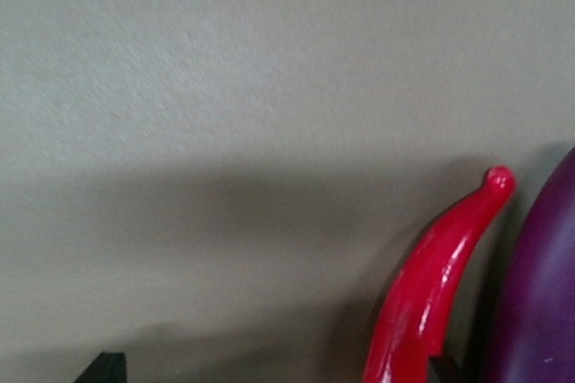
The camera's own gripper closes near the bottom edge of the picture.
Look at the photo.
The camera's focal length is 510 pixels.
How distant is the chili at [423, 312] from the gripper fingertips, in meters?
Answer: 0.052 m
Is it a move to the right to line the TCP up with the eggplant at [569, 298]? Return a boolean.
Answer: true
